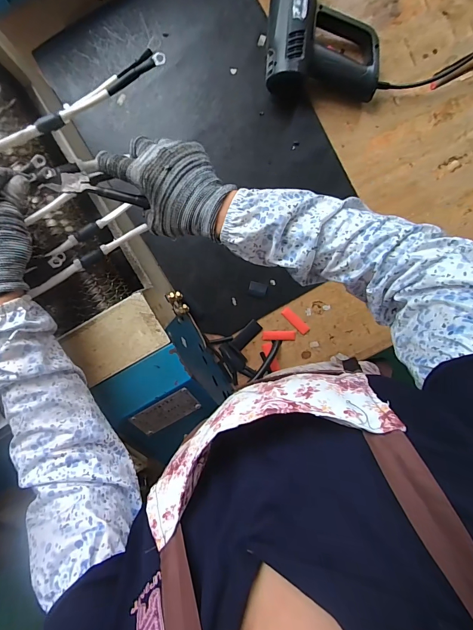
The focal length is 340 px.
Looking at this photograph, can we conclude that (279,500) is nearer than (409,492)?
No

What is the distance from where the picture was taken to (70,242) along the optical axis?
15.53 inches

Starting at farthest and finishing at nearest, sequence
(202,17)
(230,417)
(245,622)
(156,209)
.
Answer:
1. (202,17)
2. (156,209)
3. (230,417)
4. (245,622)

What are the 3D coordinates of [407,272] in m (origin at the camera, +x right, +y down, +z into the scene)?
(0.146, -0.036, 0.300)

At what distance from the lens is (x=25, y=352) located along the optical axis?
29.3 cm

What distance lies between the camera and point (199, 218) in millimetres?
335

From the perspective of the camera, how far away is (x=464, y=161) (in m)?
0.619

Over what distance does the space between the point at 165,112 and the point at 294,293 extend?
0.387 m

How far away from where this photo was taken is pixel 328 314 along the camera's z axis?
2.120 feet

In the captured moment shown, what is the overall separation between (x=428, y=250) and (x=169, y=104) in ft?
1.633

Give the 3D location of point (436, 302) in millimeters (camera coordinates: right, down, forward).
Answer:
(152, -10, 269)

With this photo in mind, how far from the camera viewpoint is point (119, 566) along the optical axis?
0.819ft

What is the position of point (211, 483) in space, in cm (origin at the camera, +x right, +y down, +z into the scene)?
(-2.0, 12.8, 25.2)

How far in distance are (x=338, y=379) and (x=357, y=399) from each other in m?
0.040

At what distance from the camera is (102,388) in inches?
15.65

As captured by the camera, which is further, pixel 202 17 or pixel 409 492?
pixel 202 17

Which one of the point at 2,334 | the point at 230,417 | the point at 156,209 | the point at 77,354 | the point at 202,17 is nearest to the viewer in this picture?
the point at 230,417

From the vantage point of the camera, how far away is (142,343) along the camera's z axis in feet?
1.285

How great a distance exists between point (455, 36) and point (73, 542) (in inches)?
34.40

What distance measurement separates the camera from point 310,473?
232 millimetres

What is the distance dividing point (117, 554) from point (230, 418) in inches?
5.73

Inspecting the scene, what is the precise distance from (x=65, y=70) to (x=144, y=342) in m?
0.511

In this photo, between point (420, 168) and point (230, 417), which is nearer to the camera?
point (230, 417)
